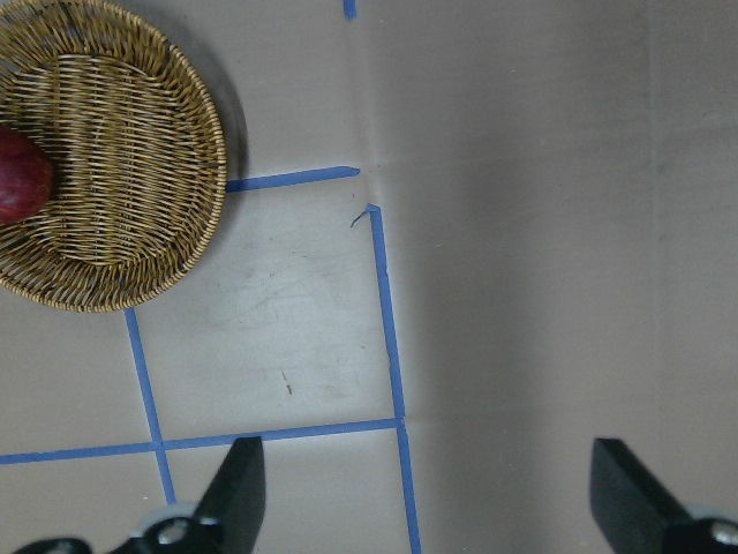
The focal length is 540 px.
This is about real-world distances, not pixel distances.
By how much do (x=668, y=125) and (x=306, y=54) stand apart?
0.997 ft

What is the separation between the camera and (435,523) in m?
0.537

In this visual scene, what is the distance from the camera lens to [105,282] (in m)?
0.478

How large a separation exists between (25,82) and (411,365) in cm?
41.1

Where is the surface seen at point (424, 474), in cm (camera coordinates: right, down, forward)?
(4.5, 19.4, 52.6)

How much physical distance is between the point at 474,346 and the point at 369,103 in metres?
0.234

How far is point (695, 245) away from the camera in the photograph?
466 millimetres

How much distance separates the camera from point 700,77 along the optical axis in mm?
434

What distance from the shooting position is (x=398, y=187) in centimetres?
46.5

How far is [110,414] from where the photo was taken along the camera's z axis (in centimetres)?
52.5

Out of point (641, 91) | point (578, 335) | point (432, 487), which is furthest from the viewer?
point (432, 487)

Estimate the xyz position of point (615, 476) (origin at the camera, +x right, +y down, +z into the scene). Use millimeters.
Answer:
(54, 46, 124)

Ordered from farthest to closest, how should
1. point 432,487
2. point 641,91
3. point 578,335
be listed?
point 432,487 → point 578,335 → point 641,91

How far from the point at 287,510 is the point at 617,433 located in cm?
33.1

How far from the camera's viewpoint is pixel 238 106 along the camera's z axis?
45.4 centimetres

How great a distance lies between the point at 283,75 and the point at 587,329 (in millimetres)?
346

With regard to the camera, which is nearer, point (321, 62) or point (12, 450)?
point (321, 62)

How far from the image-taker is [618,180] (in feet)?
1.493

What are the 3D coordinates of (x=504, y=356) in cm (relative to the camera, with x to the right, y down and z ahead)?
(11.5, 7.3, 49.5)

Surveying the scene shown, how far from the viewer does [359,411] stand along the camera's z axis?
20.25 inches

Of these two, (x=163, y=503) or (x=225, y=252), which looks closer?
(x=225, y=252)

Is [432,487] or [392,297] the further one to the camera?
[432,487]

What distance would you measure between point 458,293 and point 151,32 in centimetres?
32.7
